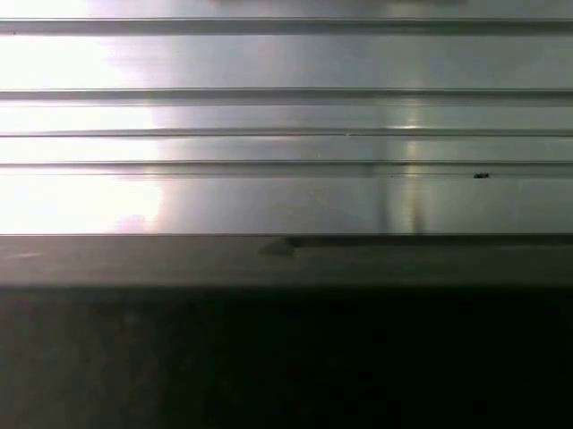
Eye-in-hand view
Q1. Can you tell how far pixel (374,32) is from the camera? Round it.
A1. 8 inches

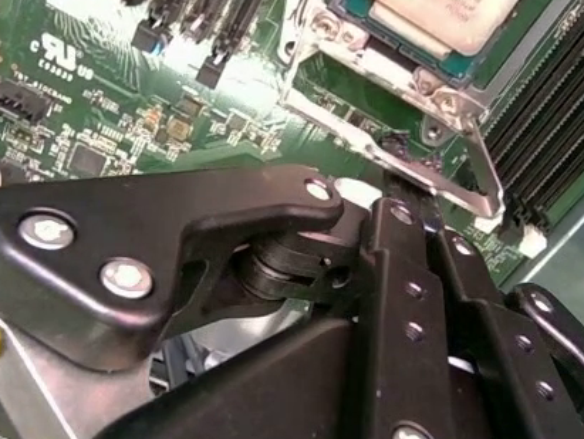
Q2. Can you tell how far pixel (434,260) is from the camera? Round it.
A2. 5 inches

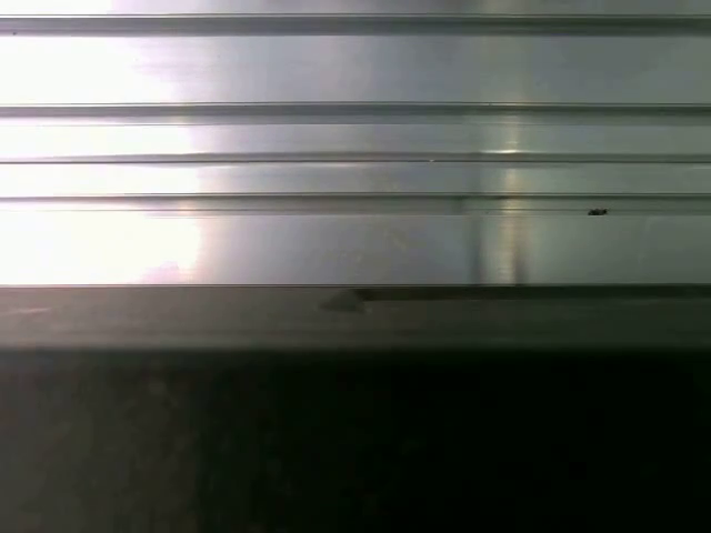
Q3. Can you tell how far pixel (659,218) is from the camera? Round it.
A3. 9 inches

